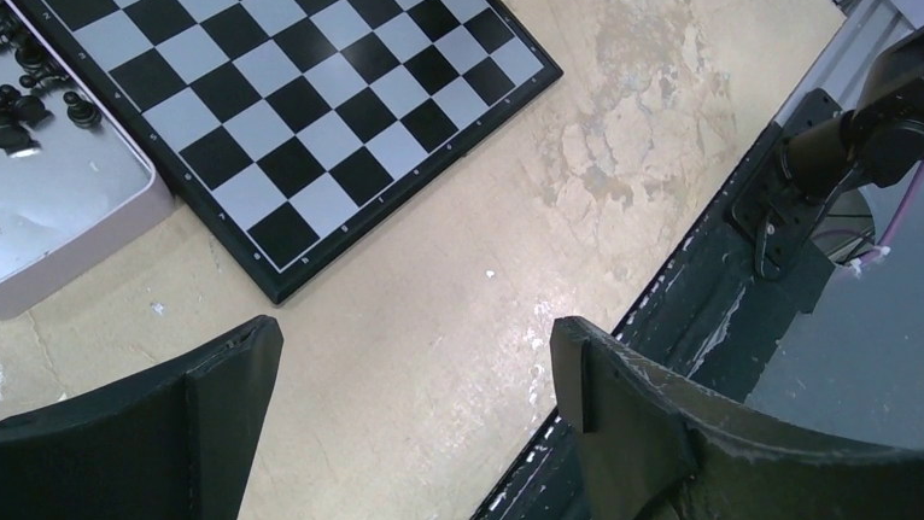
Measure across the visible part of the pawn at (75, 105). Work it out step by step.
Actual size ≈ 2.4 cm
Edges: (64, 94), (95, 125)
Size in the image = √((95 - 64)² + (125 - 94)²) = 44 px
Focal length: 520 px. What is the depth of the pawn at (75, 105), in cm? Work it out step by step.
Distance = focal length × actual size / size in the image = 520 × 2.4 / 44 = 28.4 cm
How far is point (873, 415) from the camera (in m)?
0.430
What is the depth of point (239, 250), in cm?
30.8
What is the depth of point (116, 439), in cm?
7.3
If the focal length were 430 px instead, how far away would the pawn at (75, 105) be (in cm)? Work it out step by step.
Distance = focal length × actual size / size in the image = 430 × 2.4 / 44 = 23.5 cm
